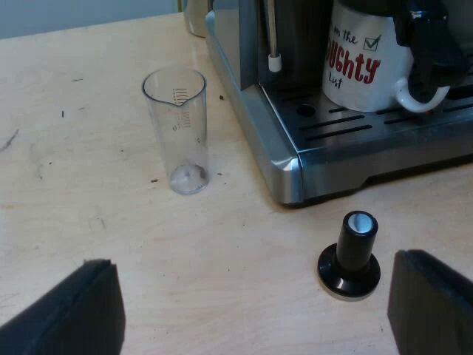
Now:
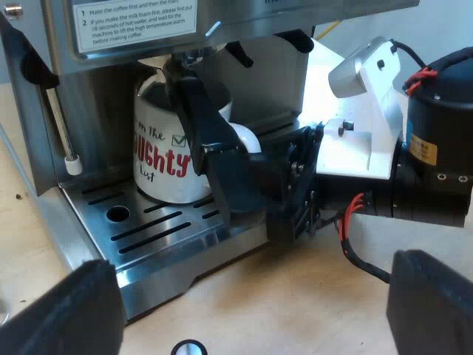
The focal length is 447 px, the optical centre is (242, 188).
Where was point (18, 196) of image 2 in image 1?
[221, 97]
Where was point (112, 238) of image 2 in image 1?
[299, 128]
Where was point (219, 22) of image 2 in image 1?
out of view
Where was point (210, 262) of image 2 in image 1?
[385, 166]
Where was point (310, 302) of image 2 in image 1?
out of view
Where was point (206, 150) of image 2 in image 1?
[414, 16]
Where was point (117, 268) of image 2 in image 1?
[301, 151]
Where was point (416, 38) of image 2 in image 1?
out of view
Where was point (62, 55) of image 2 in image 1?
out of view
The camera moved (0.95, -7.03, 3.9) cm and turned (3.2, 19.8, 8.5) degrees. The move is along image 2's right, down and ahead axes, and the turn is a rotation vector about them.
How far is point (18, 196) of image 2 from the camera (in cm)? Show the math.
In image 1: (221, 97)
Lens distortion: small
Without the rotation = (221, 97) rotated by (-3.2, -19.8, -8.5) degrees = (46, 133)
Disparity in y = 133 − 196 = -63 px
Pixels from centre = 133 − 188 = -55 px
Depth = (focal length × move down − pixels from centre × move ahead) ÷ disparity = (447 × (-7.03) − (-55) × 3.9) ÷ (-63) = (-3142.41 − (-214.5)) ÷ (-63) = -2927.91 ÷ (-63) = 46.5 cm
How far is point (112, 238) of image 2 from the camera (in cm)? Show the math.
In image 1: (299, 128)
Lens distortion: small
Without the rotation = (299, 128) rotated by (-3.2, -19.8, -8.5) degrees = (135, 156)
Disparity in y = 156 − 238 = -82 px
Pixels from centre = 156 − 188 = -32 px
Depth = (focal length × move down − pixels from centre × move ahead) ÷ disparity = (447 × (-7.03) − (-32) × 3.9) ÷ (-82) = (-3142.41 − (-124.8)) ÷ (-82) = -3017.61 ÷ (-82) = 36.8 cm
